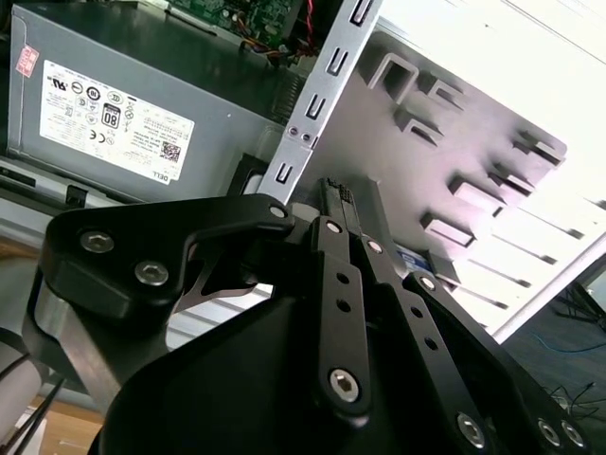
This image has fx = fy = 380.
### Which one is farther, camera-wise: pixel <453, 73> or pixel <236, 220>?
Pixel <453, 73> is further away.

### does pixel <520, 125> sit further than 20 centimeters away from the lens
Yes.

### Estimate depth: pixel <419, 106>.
Close to 33.5 centimeters.

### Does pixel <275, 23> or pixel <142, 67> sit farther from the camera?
Probably pixel <275, 23>.

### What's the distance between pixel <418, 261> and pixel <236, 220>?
It comes to 33.0 centimeters.

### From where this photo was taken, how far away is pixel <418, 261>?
It's 39.9 centimeters away.

